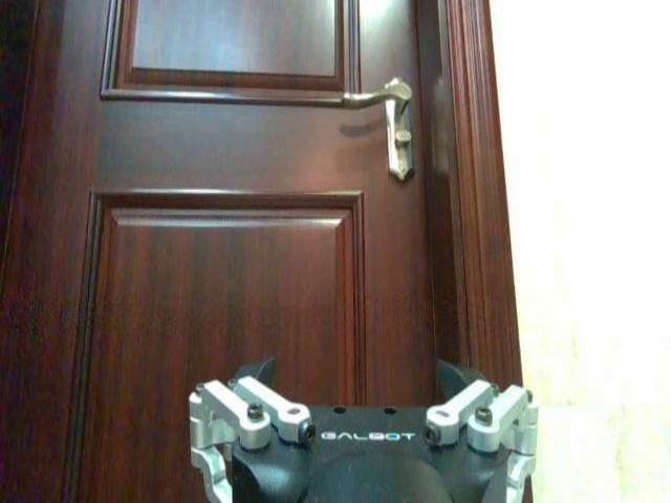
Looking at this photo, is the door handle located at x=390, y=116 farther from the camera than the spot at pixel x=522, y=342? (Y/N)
Y.
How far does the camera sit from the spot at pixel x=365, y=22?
It's about 65.5 centimetres away.
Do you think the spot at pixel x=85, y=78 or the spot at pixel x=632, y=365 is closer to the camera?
Going with the spot at pixel x=632, y=365.
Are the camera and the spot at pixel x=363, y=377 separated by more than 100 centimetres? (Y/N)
N.
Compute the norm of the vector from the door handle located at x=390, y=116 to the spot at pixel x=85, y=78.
About 52.8 centimetres.
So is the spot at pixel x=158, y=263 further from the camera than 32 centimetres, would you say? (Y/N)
Y.
